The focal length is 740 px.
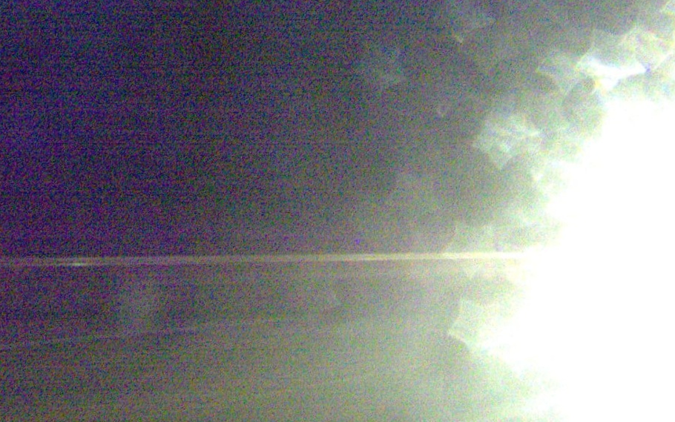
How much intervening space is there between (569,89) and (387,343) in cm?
6972

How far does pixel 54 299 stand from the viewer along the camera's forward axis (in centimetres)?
1401

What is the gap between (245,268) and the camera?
102 feet

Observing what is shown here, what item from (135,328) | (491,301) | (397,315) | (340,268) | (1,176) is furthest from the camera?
(1,176)

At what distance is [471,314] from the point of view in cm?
1313

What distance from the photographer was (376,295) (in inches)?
647

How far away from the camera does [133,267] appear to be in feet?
91.8

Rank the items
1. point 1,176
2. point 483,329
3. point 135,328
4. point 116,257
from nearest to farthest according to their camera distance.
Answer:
1. point 135,328
2. point 483,329
3. point 116,257
4. point 1,176

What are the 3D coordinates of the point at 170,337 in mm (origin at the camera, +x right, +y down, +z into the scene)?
(-2156, 1588, 9317)

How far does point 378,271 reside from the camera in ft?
103

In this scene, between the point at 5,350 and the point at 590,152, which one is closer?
the point at 5,350

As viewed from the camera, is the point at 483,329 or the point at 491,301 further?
the point at 491,301

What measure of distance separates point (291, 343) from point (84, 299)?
22.5 ft

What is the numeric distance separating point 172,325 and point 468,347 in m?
4.35

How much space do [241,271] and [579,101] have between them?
5400cm

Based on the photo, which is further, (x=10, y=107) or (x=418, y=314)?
(x=10, y=107)

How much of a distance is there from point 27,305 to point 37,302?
0.20 m

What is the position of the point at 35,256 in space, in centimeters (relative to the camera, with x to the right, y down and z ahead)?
(-1086, 160, 2538)

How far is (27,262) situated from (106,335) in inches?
684

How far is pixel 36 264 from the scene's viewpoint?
83.1 ft

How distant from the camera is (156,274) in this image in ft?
93.1

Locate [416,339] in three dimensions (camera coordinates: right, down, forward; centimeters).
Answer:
(103, 165, 1007)

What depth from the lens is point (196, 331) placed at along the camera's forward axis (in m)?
10.1
